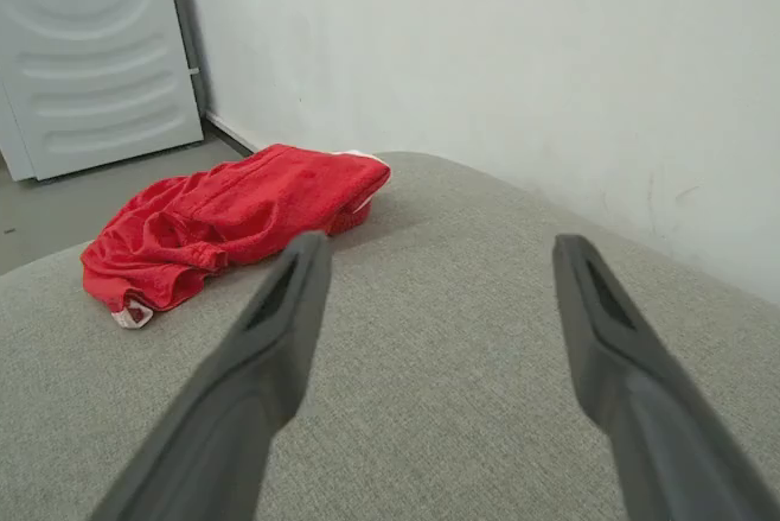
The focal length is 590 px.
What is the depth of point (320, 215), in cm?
43.0
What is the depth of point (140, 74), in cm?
153.5
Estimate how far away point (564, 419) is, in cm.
28.7
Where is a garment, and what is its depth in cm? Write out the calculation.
Location: (218, 217)
Edges: (84, 284), (362, 154)
Size in pixels = √((362 - 84)² + (284 - 154)²) = 307 px
Physical size ≈ 22.0 cm
Distance = focal length × physical size / size in pixels = 590 × 22.0 / 307 = 42.3 cm
